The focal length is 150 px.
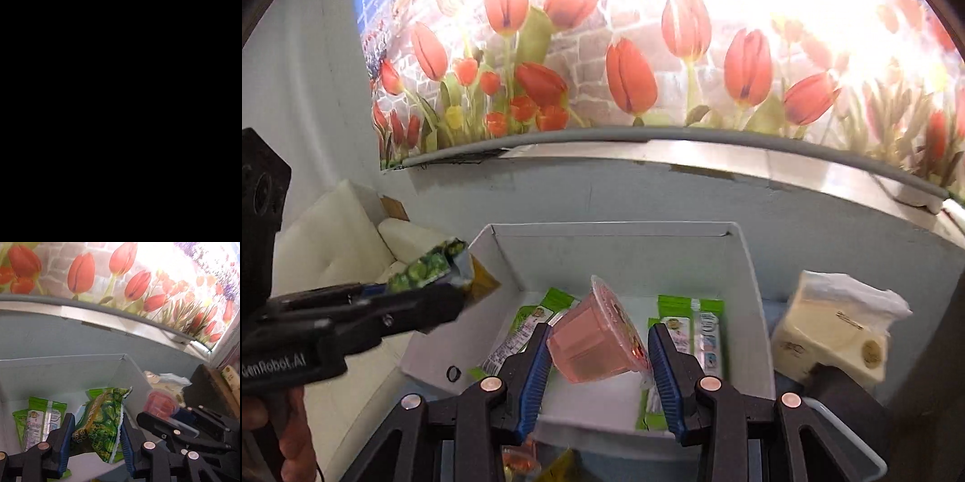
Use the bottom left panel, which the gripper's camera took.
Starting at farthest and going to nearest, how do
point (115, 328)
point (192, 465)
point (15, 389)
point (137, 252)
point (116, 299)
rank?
point (115, 328)
point (116, 299)
point (137, 252)
point (15, 389)
point (192, 465)

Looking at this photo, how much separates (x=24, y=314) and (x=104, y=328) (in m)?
0.222

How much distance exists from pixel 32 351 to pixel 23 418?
22.1 centimetres

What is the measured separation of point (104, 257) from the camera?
0.272 meters

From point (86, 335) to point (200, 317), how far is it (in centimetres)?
45.4

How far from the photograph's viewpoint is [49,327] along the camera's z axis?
35.7 cm

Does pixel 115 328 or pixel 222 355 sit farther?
pixel 222 355

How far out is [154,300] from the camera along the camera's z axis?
0.405 m

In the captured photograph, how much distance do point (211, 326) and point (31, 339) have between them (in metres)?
0.732

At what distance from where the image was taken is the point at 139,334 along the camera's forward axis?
0.473 m

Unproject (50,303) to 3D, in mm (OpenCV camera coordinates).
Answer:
(-152, -137, 294)

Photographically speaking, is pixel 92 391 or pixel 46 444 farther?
pixel 92 391

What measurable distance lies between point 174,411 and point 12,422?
280 mm

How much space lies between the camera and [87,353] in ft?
1.470

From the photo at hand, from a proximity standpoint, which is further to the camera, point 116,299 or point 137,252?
point 116,299

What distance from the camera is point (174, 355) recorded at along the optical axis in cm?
58.5

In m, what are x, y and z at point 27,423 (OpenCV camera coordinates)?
(-0.156, 0.104, 0.205)

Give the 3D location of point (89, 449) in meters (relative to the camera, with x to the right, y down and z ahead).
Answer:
(-0.020, 0.061, 0.091)

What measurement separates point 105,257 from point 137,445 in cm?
34.3

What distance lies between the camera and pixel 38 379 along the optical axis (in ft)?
0.830

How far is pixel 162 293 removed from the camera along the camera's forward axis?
1.295 ft

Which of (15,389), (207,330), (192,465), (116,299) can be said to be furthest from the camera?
(207,330)

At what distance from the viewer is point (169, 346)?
0.544 meters
